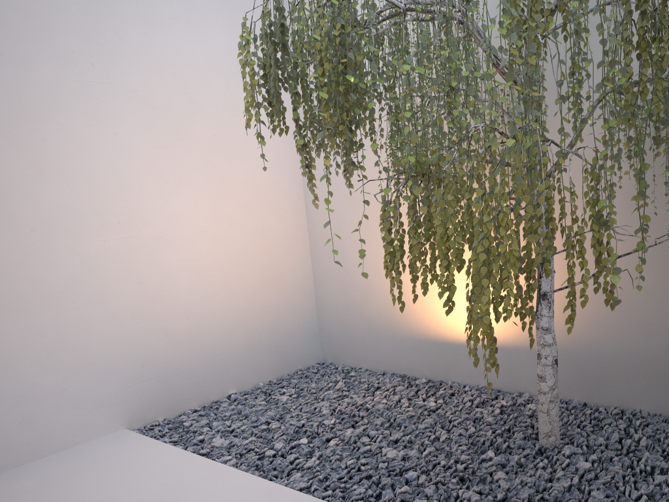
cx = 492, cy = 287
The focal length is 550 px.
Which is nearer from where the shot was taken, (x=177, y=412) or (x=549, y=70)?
(x=549, y=70)

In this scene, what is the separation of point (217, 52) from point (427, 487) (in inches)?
125

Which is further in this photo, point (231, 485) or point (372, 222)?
point (372, 222)

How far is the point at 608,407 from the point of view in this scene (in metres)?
3.15

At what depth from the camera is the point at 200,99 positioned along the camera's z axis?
3.58 meters

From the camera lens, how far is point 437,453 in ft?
8.90

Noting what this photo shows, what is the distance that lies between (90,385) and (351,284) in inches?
66.9

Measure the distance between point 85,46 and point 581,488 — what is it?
11.5 feet

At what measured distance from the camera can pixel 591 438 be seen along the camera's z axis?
2.75 metres

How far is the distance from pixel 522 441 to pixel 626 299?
931 mm

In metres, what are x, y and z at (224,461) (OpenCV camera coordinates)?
(-1.33, 0.89, 2.80)

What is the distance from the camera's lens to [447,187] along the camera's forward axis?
5.23 feet

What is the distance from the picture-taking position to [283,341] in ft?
13.7

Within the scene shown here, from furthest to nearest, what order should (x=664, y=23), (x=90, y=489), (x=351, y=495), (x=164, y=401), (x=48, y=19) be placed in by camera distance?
(x=164, y=401)
(x=48, y=19)
(x=90, y=489)
(x=351, y=495)
(x=664, y=23)

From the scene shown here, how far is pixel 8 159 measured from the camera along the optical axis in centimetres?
278

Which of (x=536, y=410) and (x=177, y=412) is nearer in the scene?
(x=536, y=410)

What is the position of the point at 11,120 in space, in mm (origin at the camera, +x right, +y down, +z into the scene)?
(-2439, -849, 2786)

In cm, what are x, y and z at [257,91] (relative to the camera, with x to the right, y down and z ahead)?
(-81, -67, 188)

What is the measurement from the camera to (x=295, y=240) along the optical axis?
424 centimetres

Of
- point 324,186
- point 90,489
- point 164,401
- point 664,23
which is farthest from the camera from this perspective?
point 324,186

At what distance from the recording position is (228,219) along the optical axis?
3.78 metres

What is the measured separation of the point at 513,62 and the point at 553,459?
1738 millimetres

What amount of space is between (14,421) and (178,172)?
162cm
